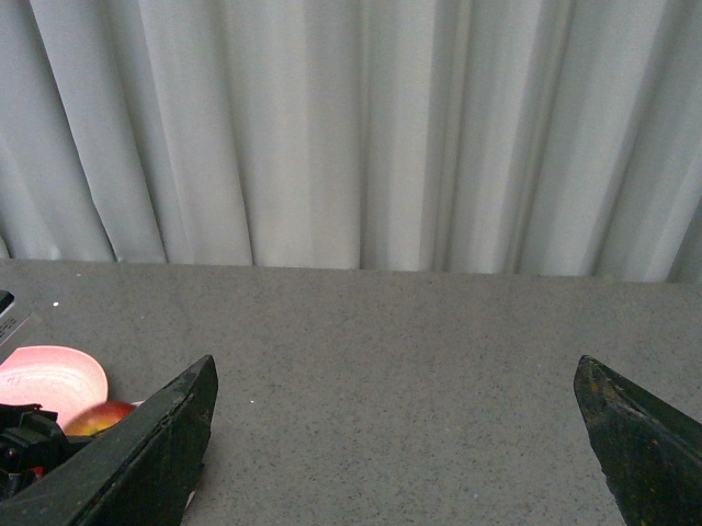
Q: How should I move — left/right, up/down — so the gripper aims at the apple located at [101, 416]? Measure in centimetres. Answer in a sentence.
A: I'd say 22 cm left and 22 cm down.
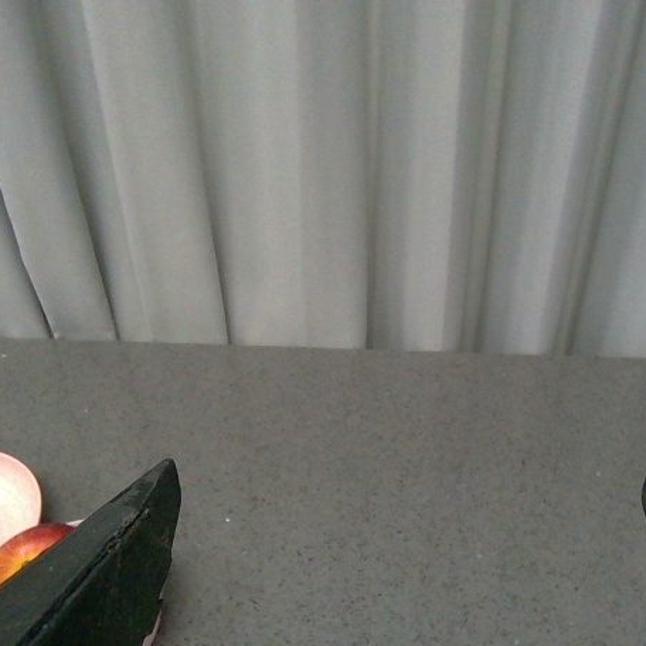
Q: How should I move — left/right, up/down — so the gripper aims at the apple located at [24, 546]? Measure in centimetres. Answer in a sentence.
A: I'd say 20 cm left and 19 cm down.
